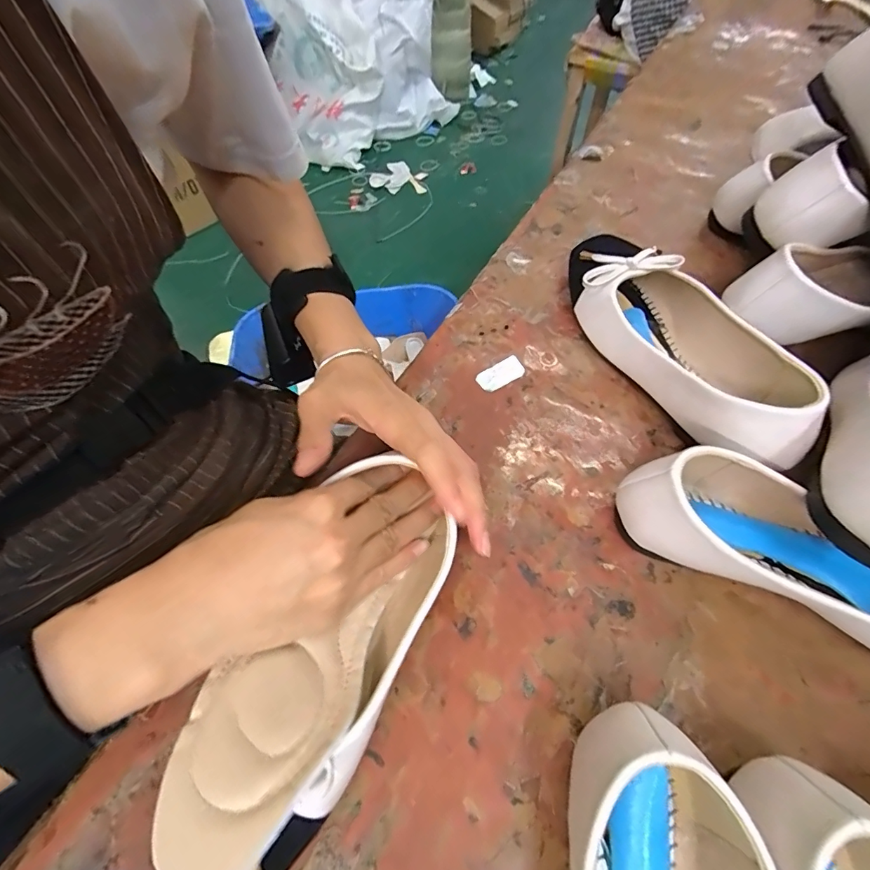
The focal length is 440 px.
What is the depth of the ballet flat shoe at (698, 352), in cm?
32.7
